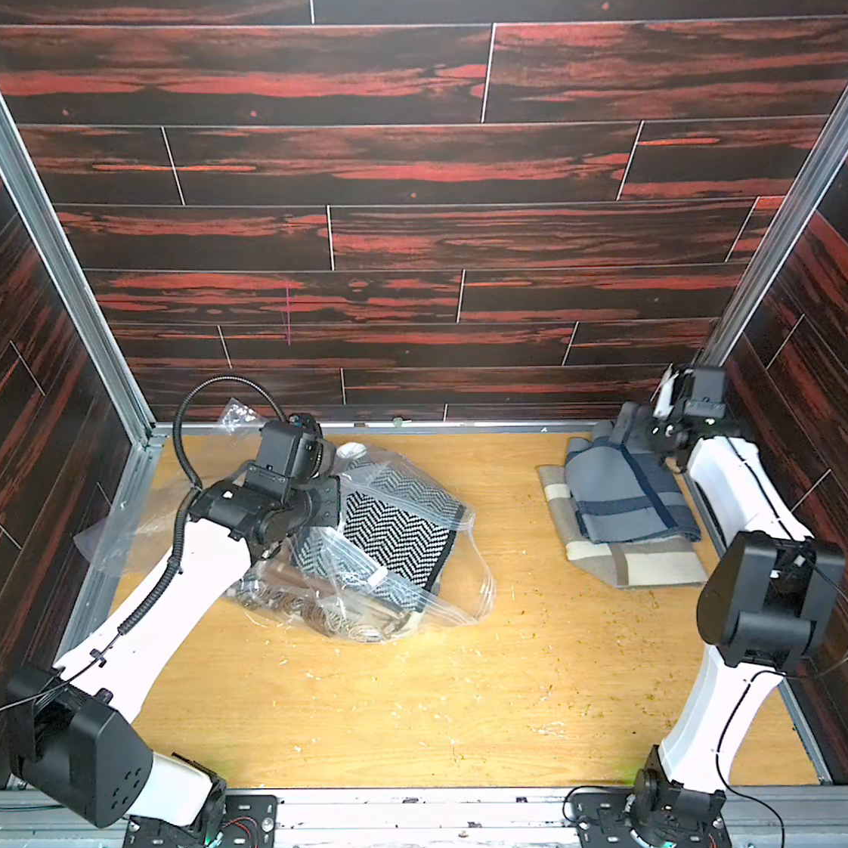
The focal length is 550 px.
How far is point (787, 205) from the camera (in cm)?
87.1
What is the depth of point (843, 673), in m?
0.81
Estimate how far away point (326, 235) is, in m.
0.90
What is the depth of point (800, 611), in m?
0.53
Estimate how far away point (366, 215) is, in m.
0.88
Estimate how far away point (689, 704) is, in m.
0.62
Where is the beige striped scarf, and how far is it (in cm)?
(666, 560), 96.6 cm
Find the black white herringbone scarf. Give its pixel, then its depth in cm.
(394, 535), 89.7 cm
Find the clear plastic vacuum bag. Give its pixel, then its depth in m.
(403, 556), 0.880 m
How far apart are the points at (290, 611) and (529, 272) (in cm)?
70.9
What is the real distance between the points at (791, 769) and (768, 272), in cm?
78.6
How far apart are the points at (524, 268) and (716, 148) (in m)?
0.31
